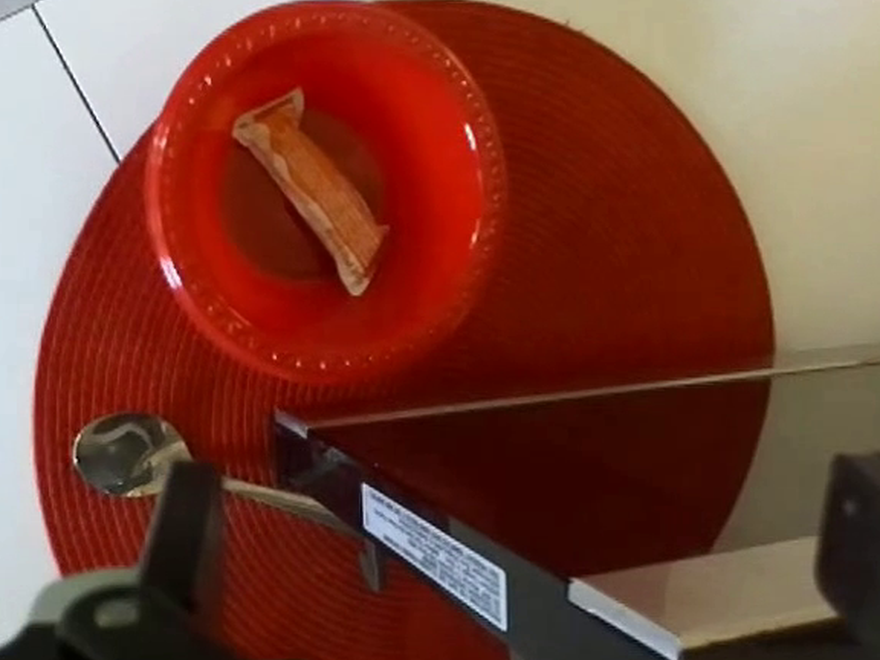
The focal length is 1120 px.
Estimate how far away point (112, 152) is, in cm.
45.8
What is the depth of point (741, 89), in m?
0.548
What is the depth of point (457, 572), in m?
0.310
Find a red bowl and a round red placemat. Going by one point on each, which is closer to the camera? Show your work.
Red bowl: pixel (402, 121), depth ≈ 46.9 cm
Round red placemat: pixel (625, 289), depth ≈ 54.1 cm
Comparison: 46.9 < 54.1
Closer to the camera: red bowl
